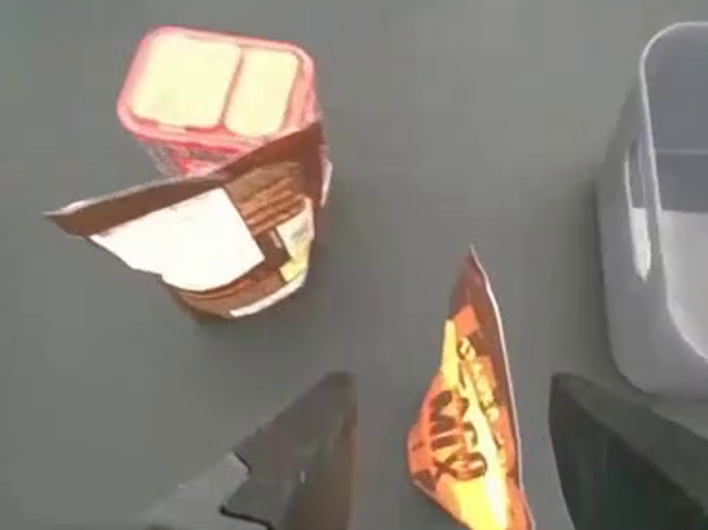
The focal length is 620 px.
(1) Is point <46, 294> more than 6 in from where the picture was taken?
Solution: Yes
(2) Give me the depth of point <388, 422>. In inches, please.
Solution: Approximately 10.6 in
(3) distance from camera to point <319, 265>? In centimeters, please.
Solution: Approximately 29.8 cm
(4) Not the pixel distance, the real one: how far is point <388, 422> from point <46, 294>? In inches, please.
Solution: Approximately 6.7 in
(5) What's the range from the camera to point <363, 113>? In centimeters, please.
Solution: Approximately 32.8 cm
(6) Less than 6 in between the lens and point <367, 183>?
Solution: No
